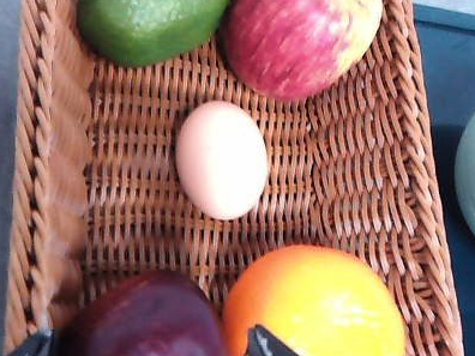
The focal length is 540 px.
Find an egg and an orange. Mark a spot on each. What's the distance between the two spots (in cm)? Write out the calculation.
Egg: pixel (220, 142), depth ≈ 25.4 cm
Orange: pixel (316, 296), depth ≈ 22.5 cm
Offset in the image plane ≈ 7.7 cm
Depth offset = 25.4 - 22.5 = 2.9 cm
Distance = sqrt(offset in the image plane^2 + depth offset^2) = sqrt(7.7^2 + 2.9^2) = 8.2 cm
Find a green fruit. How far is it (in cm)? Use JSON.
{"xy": [154, 0], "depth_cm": 24.5}
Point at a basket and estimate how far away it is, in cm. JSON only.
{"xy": [102, 213], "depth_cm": 27.1}
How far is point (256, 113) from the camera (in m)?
0.308
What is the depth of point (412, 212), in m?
0.264
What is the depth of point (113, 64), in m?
0.289
